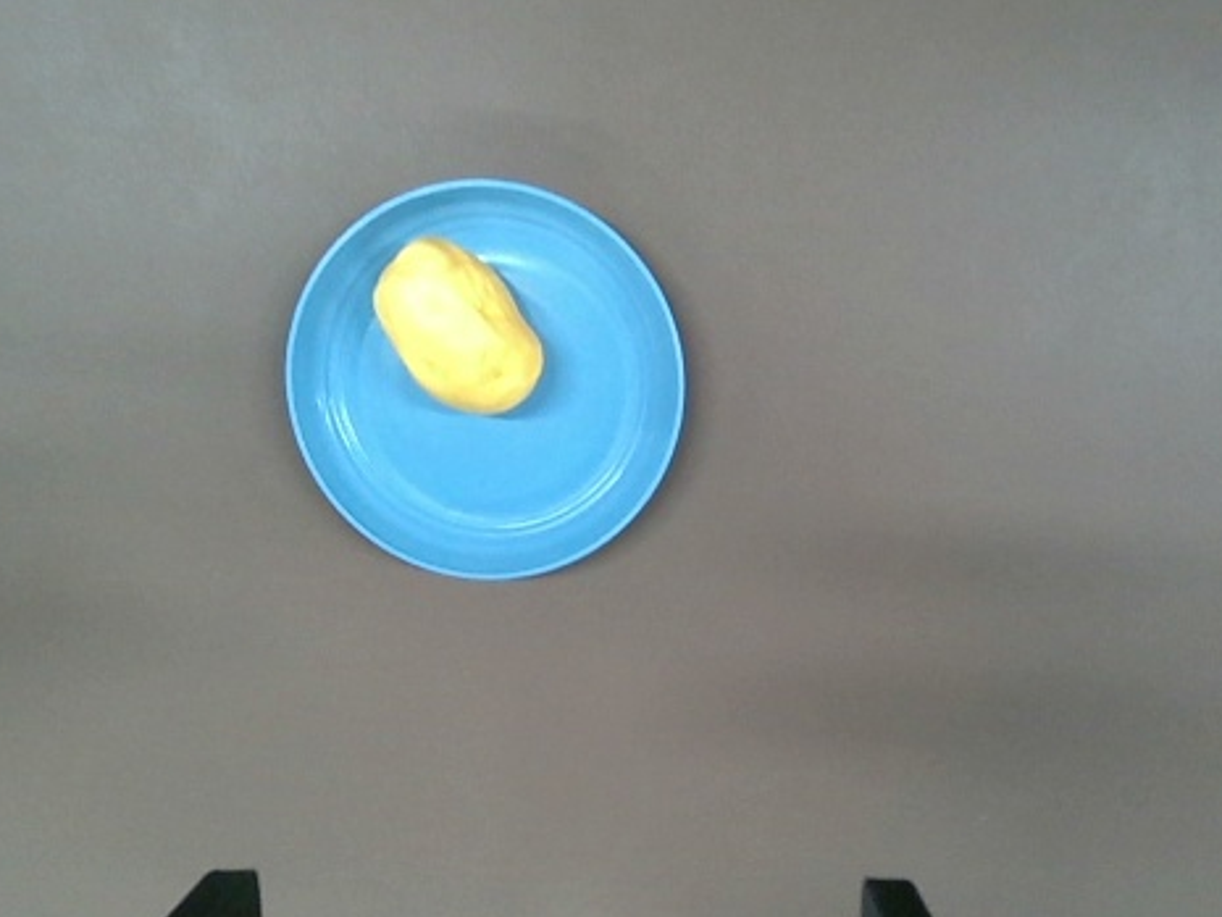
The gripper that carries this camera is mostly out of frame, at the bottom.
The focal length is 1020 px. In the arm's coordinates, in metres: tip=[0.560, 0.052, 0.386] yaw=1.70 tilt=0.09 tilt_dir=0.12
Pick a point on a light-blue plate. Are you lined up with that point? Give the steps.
Light-blue plate: pixel (516, 495)
Spot straight below the gripper: (609, 493)
Gap right in the picture ≈ -0.049 m
Gap up in the picture ≈ -0.001 m
Picture right, in the arm's axes = (cos(yaw), sin(yaw)) = (cos(1.70), sin(1.70)) = (-0.129, 0.992)
Picture up, in the arm's axes = (-sin(yaw), cos(yaw)) = (-0.992, -0.129)
Move = gap right × picture right + gap up × picture up = -0.049 × (-0.129, 0.992) + (-0.001) × (-0.992, -0.129) = (0.007, -0.048) m
New position = tip + move = (0.560, 0.052) + (0.007, -0.048) = (0.567, 0.004) m
Length of the move = √(0.007² + (-0.048)²) = 0.049 m
Lined up (within 0.02 m)? 0.049 ≥ 0.02, so no
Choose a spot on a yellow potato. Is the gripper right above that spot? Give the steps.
Yellow potato: pixel (448, 311)
Spot straight below the gripper: (609, 493)
Gap right in the picture ≈ -0.073 m
Gap up in the picture ≈ 0.094 m
Picture right, in the arm's axes = (cos(yaw), sin(yaw)) = (cos(1.70), sin(1.70)) = (-0.129, 0.992)
Picture up, in the arm's axes = (-sin(yaw), cos(yaw)) = (-0.992, -0.129)
Move = gap right × picture right + gap up × picture up = -0.073 × (-0.129, 0.992) + 0.094 × (-0.992, -0.129) = (-0.084, -0.085) m
New position = tip + move = (0.560, 0.052) + (-0.084, -0.085) = (0.476, -0.033) m
Length of the move = √((-0.084)² + (-0.085)²) = 0.120 m
Lined up (within 0.02 m)? 0.120 ≥ 0.02, so no
